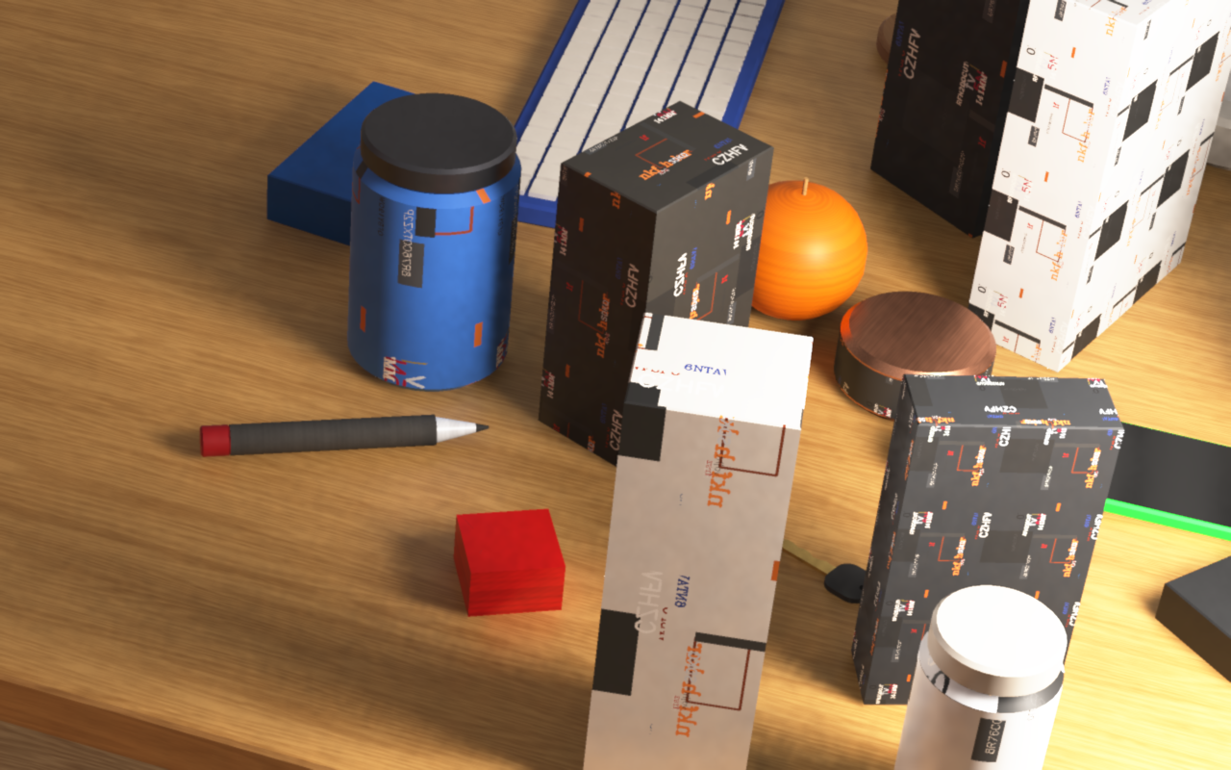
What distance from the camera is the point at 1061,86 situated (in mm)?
1353

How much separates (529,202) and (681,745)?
1.554ft

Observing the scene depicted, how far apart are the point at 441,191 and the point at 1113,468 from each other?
372 mm

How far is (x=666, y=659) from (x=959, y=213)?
21.04 inches

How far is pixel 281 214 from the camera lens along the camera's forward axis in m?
1.485

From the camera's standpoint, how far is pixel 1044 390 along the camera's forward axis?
113.5 cm

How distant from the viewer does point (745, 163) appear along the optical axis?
4.202ft

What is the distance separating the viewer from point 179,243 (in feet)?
4.807

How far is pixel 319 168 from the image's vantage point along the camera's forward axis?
148.4cm

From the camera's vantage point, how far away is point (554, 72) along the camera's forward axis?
162.7cm

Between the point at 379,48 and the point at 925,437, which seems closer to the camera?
the point at 925,437

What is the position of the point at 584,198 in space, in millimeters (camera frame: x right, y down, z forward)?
(-15, -91, 1265)

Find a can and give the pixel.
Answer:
[907,346]

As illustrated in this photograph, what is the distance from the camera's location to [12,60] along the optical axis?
1.614 m

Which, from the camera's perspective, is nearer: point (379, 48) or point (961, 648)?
point (961, 648)

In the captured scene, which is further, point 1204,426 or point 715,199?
point 1204,426

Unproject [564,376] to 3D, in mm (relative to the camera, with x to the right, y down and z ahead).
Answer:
(-26, -4, 1330)

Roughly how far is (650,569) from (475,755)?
0.484ft

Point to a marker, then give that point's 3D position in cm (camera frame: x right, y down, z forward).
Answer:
[330, 434], at (-14.5, 2.5, 131.3)
